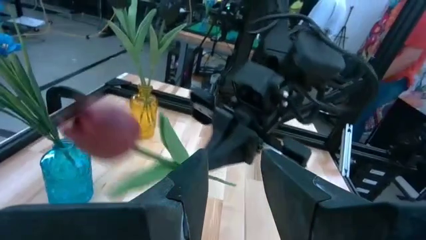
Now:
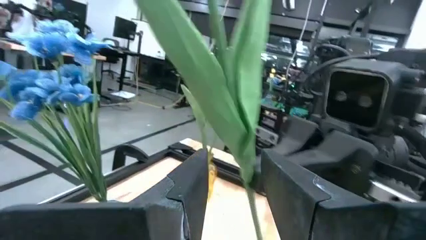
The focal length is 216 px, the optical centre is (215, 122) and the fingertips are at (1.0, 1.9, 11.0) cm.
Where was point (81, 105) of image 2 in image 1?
[8, 55]
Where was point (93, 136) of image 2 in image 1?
[31, 85]
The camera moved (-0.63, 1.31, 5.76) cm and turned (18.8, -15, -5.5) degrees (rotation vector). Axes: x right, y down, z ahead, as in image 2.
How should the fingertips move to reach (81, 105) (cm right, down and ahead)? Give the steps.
Match in image 1: (8, 55)
Lens distortion: small
Corrected for the turn = (8, 55) rotated by (-18.8, 15, 5.5) degrees = (106, 120)
Parallax in x = 106 - 81 = 25 px
Pixels from centre = 106 - 215 = -109 px
Depth = (focal length × move right - pixels from centre × move ahead) / parallax = (216 × (-0.63) - (-109) × 5.76) / 25 = (-136.08 - (-627.84)) / 25 = 491.76 / 25 = 19.7 cm
Right of the camera = (x - centre x) × depth / focal length = (81 - 215) × 19.7 / 216 = -12.2 cm
Down from the camera = (y - centre y) × depth / focal length = (105 - 122) × 19.7 / 216 = -1.6 cm
From the fingertips = (right, down, depth) - fingertips = (-12.2, -1.6, 19.7) - (1.0, 1.9, 11.0) = (-13.2, -3.5, 8.7) cm
Between the fingers? no
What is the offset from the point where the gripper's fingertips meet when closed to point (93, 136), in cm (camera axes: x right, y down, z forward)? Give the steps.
Match in image 1: (31, 85)
Lens distortion: small
Corrected for the turn = (31, 85) rotated by (-18.8, 15, 5.5) degrees = (114, 145)
Parallax in x = 114 - 93 = 21 px
Pixels from centre = 114 - 215 = -101 px
Depth = (focal length × move right - pixels from centre × move ahead) / parallax = (216 × (-0.63) - (-101) × 5.76) / 21 = (-136.08 - (-581.76)) / 21 = 445.68 / 21 = 21.2 cm
Right of the camera = (x - centre x) × depth / focal length = (93 - 215) × 21.2 / 216 = -12.0 cm
Down from the camera = (y - centre y) × depth / focal length = (136 - 122) × 21.2 / 216 = 1.4 cm
From the fingertips = (right, down, depth) - fingertips = (-12.0, 1.4, 21.2) - (1.0, 1.9, 11.0) = (-13.0, -0.5, 10.2) cm
Between the fingers? no
